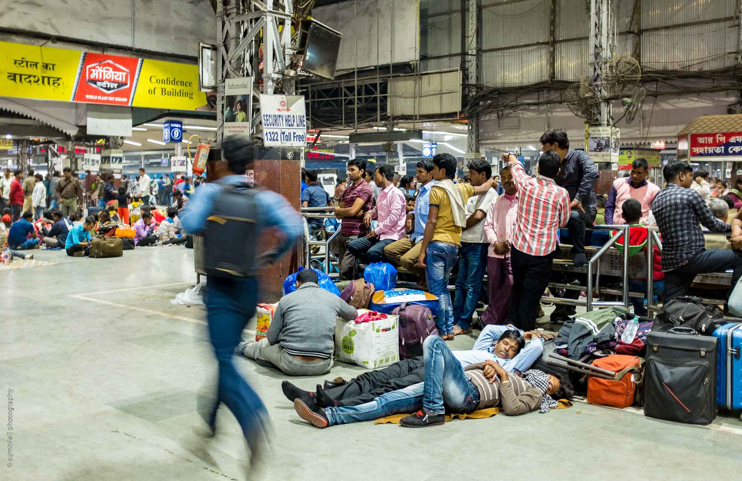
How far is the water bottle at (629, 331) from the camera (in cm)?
583.2
